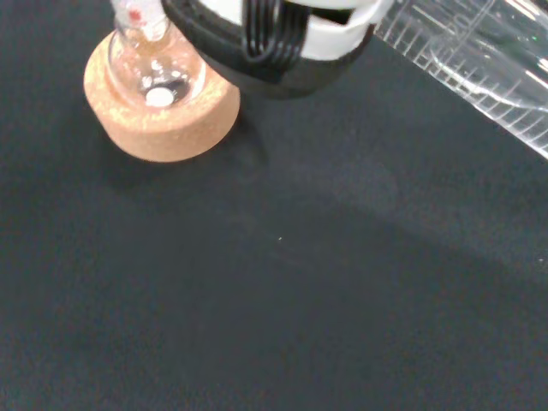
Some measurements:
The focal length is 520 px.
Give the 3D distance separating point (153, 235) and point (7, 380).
approx. 91 mm
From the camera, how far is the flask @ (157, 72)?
approx. 259 mm
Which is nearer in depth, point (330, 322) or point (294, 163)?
point (330, 322)
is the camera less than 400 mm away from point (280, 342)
yep
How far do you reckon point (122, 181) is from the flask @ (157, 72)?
approx. 62 mm
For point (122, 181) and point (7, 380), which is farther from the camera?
point (122, 181)
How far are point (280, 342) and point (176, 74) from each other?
approx. 141 mm
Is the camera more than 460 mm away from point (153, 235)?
nope
